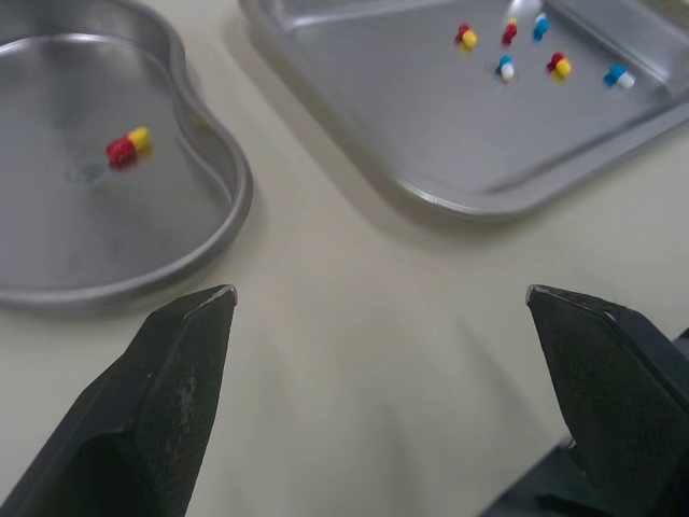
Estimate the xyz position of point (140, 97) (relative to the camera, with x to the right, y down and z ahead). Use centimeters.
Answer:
(-9.8, -7.8, 19.9)

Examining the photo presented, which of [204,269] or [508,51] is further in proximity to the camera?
[508,51]

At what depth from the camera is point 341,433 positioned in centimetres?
14.2

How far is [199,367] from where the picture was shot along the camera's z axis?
0.076 meters

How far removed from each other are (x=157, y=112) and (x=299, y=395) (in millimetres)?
143

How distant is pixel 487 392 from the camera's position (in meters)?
0.160

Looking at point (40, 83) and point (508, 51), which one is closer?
point (40, 83)

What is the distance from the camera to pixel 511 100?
0.877ft

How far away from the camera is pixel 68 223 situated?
160mm

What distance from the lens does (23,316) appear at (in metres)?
0.140

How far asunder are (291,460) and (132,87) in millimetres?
183

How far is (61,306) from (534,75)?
0.306 m

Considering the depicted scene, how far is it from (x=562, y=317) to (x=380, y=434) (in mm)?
81

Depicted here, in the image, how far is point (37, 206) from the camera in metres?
0.162

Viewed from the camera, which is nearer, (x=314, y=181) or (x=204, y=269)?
(x=204, y=269)

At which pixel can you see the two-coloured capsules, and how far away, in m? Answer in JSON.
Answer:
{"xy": [556, 66], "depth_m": 0.297}

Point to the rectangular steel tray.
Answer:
(409,119)

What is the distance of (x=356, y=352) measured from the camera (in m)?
0.157

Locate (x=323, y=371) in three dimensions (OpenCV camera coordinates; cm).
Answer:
(-0.8, 3.9, 15.1)
